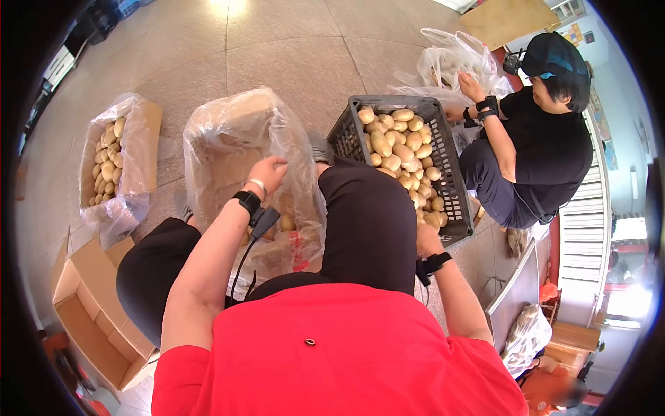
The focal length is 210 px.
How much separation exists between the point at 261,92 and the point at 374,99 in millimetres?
310

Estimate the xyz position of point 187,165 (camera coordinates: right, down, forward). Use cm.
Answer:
(-39.9, -12.4, 45.7)

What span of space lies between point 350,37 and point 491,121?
847 mm

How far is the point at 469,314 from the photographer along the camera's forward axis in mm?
331

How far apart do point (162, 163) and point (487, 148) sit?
1.103 m

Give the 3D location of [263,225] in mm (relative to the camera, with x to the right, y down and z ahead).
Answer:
(-139, 24, 384)

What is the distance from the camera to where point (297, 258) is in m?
0.546

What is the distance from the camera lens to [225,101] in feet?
1.711

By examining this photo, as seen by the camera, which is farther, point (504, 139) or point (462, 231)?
point (462, 231)

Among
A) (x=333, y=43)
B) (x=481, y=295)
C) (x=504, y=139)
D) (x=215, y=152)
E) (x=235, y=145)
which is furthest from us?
(x=481, y=295)

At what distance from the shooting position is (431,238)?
1.483ft

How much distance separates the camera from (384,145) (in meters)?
0.526

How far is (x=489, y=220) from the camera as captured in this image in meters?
0.985

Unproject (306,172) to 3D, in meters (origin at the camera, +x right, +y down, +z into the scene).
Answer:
(-0.081, -0.104, 0.551)

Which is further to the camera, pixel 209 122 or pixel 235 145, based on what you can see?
pixel 235 145

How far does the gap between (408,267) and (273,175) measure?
31.0 cm

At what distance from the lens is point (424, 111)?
0.648 meters

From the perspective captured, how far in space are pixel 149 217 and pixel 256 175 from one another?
58.0 cm

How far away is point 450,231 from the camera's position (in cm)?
65.3

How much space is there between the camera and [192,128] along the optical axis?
447 millimetres

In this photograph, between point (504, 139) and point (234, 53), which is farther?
point (234, 53)

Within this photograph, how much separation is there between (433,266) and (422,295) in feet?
1.670

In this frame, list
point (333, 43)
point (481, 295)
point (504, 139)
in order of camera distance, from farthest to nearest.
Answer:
1. point (481, 295)
2. point (333, 43)
3. point (504, 139)
